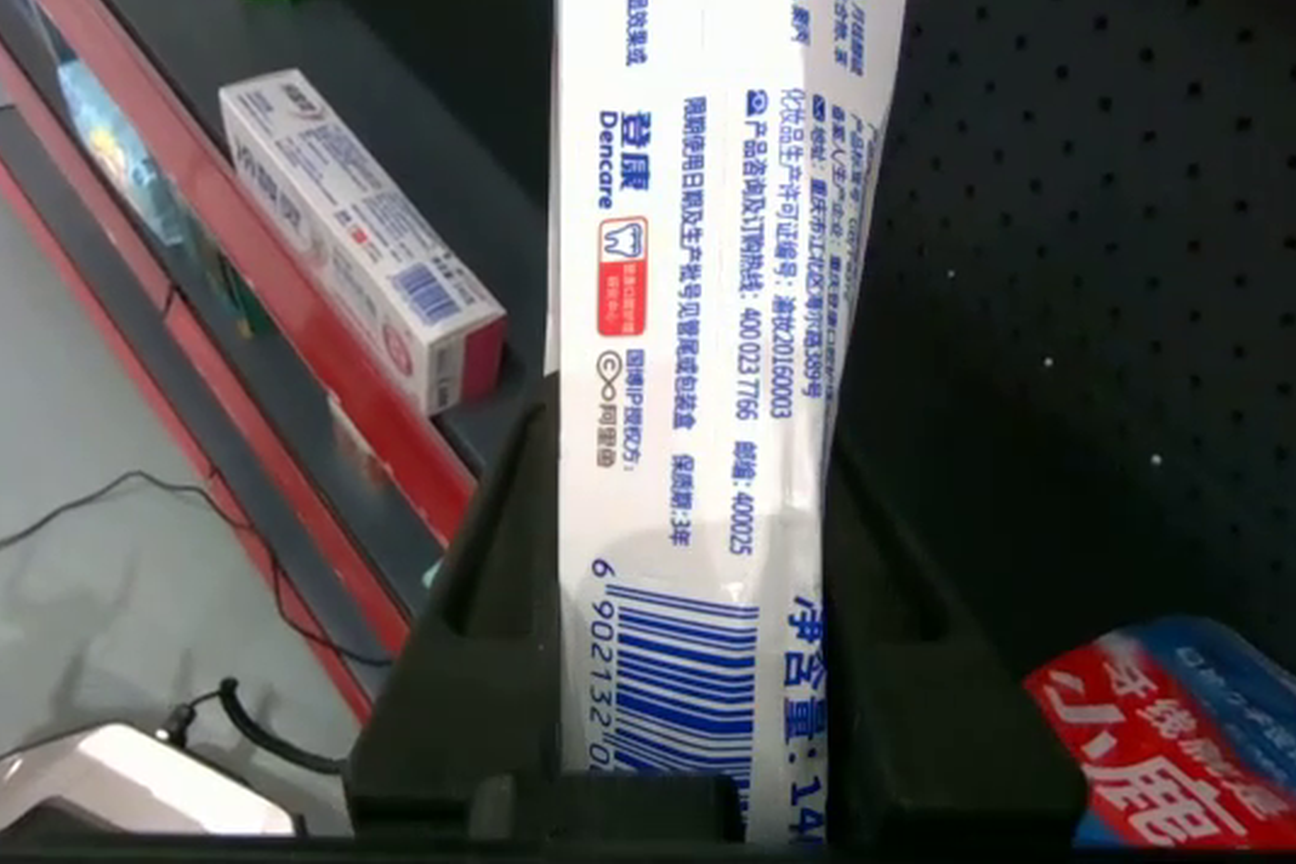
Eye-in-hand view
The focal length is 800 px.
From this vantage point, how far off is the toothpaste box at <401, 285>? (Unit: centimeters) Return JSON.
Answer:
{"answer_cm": 35.5}
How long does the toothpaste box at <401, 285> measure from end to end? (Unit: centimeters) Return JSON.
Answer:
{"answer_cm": 20.0}
